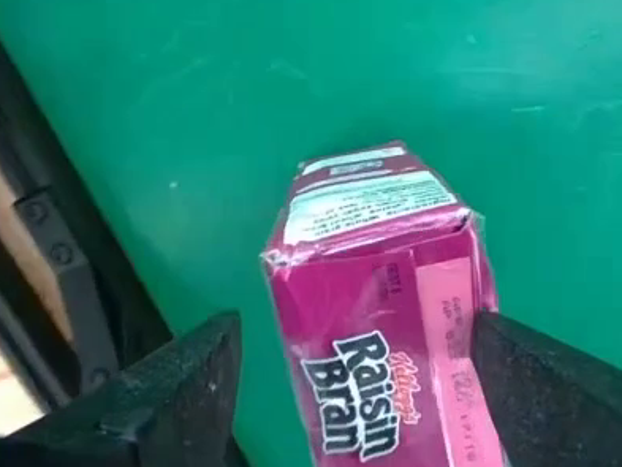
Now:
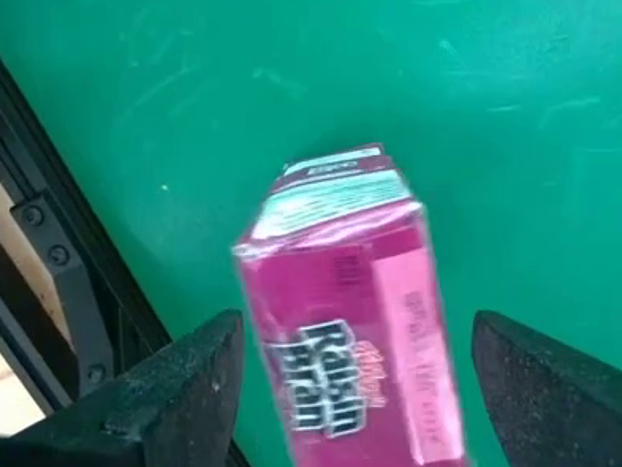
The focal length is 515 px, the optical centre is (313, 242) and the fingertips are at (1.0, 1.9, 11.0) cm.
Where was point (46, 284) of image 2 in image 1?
[48, 282]
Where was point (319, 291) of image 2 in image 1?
[354, 302]
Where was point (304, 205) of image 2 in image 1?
[337, 208]
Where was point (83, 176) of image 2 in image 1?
[88, 171]
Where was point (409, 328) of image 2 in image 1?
[446, 335]
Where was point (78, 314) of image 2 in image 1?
[81, 314]
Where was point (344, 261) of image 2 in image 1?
[383, 270]
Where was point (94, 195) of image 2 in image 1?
[99, 191]
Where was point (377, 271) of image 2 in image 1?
[418, 279]
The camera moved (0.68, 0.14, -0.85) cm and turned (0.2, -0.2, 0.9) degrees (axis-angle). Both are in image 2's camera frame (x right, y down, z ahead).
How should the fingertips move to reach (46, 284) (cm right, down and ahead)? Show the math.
In image 1: (48, 282)
Lens distortion: small
Corrected for the turn = (48, 282) rotated by (-0.2, 0.2, -0.9) degrees = (51, 288)
Parallax in x = 51 - 46 = 5 px, too small to triangulate
Depth ≈ 24.5 cm
Right of the camera = (x - centre x) × depth / focal length = (46 - 313) × 24.5 / 515 = -12.7 cm
Down from the camera = (y - centre y) × depth / focal length = (284 - 242) × 24.5 / 515 = 2.0 cm
From the fingertips = (right, down, depth) - fingertips = (-12.7, 2.0, 24.5) - (1.0, 1.9, 11.0) = (-13.7, 0.1, 13.5) cm
Would the fingertips close on that exact spot? no
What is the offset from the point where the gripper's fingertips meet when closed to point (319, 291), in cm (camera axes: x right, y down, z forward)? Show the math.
In image 1: (354, 302)
Lens distortion: small
Corrected for the turn = (354, 302) rotated by (-0.2, 0.2, -0.9) degrees = (357, 303)
Parallax in x = 357 - 319 = 38 px
Pixels from centre = 357 - 313 = 44 px
Depth = (focal length × move right - pixels from centre × move ahead) / parallax = (515 × 0.68 - 44 × (-0.85)) / 38 = (350.2 - (-37.4)) / 38 = 387.6 / 38 = 10.2 cm
Right of the camera = (x - centre x) × depth / focal length = (319 - 313) × 10.2 / 515 = 0.1 cm
Down from the camera = (y - centre y) × depth / focal length = (291 - 242) × 10.2 / 515 = 1.0 cm
From the fingertips = (right, down, depth) - fingertips = (0.1, 1.0, 10.2) - (1.0, 1.9, 11.0) = (-0.9, -0.9, -0.8) cm
Would the fingertips close on that exact spot? maybe
